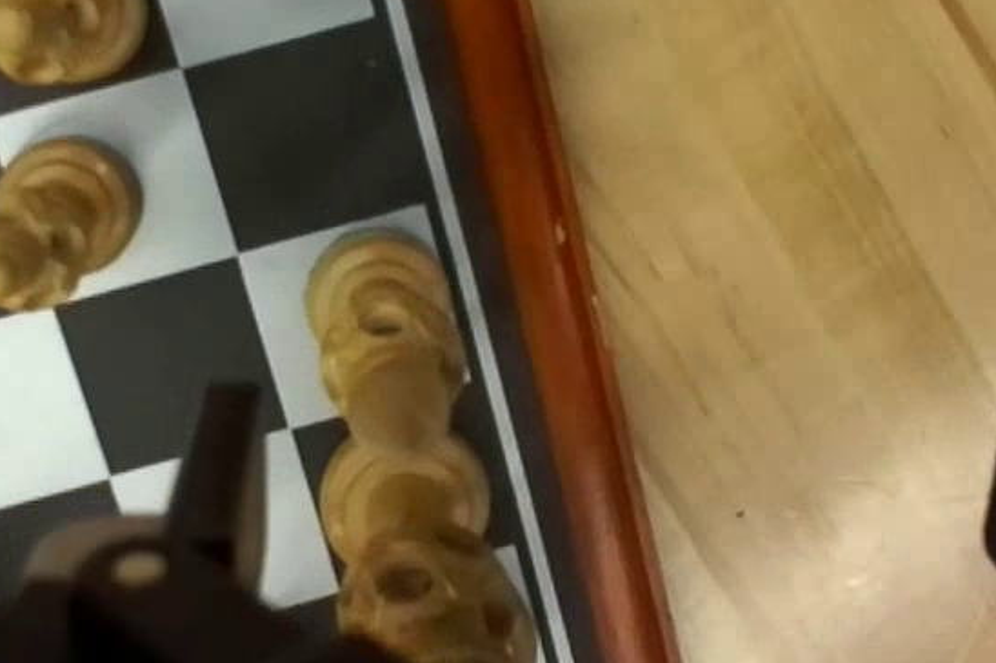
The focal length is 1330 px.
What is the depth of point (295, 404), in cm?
27.9
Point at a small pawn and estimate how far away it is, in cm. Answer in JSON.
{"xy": [51, 224], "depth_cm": 21.8}
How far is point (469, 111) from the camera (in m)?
0.270
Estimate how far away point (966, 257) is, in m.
0.305
